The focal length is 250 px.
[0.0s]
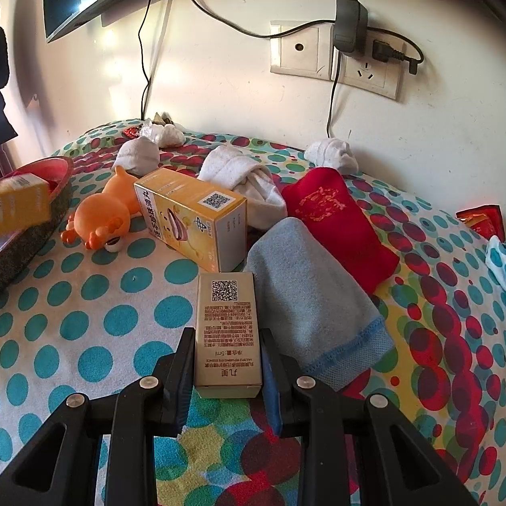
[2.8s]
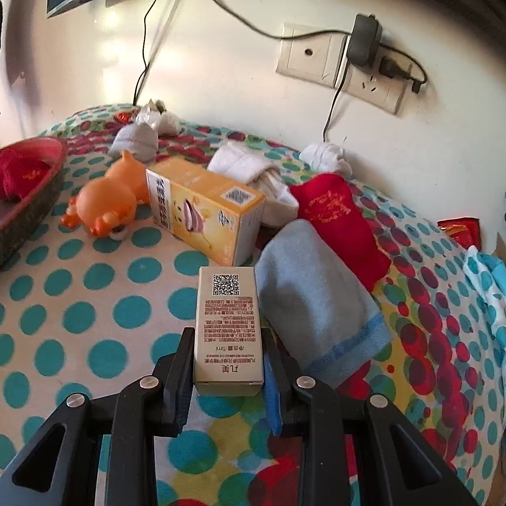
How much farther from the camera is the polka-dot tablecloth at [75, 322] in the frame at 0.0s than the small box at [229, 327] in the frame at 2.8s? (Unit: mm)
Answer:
39 millimetres
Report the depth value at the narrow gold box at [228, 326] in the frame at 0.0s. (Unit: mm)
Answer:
110 millimetres
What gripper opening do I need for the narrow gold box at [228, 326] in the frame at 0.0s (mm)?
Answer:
28 millimetres
